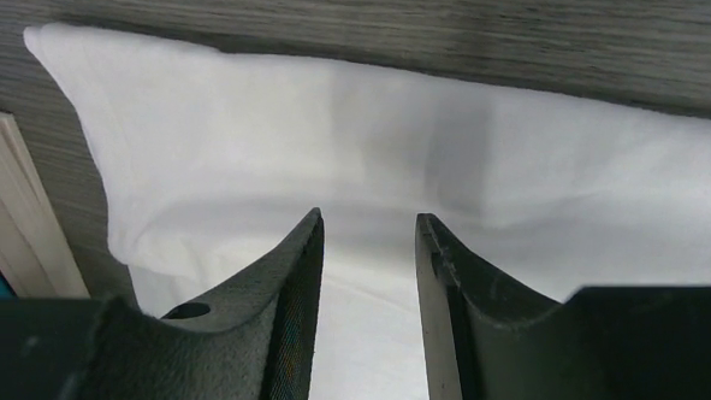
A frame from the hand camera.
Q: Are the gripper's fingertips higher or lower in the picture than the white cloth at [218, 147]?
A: Lower
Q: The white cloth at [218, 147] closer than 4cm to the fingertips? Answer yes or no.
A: No
